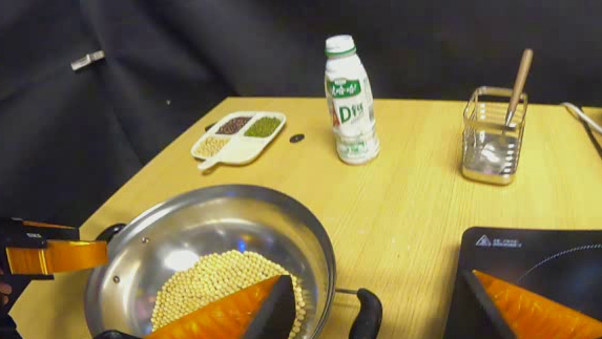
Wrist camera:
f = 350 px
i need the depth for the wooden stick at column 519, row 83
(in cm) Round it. Roughly 38 centimetres.
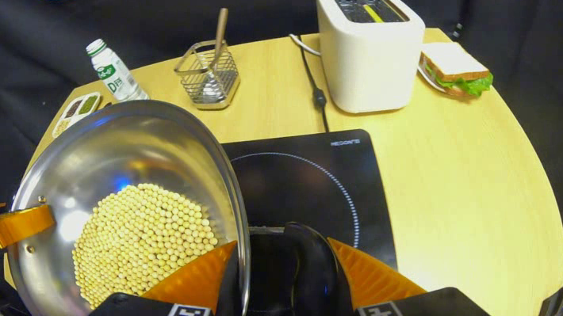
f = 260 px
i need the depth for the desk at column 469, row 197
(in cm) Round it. Roughly 27 centimetres.
